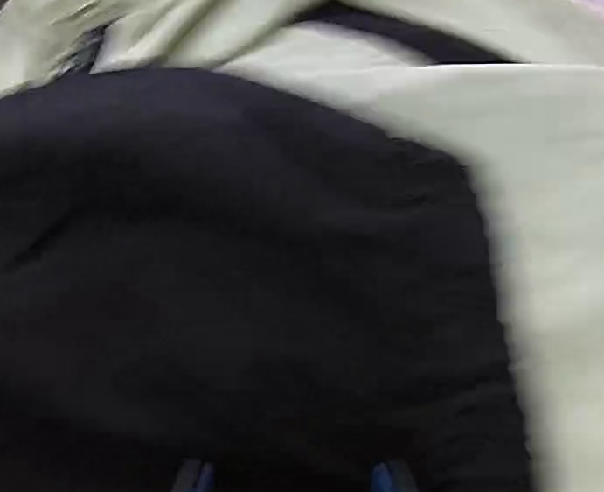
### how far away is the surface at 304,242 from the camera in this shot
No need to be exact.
14 centimeters

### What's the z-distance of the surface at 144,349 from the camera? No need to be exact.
13 centimeters

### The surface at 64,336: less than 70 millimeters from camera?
No

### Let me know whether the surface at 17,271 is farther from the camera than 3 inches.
Yes

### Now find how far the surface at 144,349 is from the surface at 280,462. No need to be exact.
4 centimeters

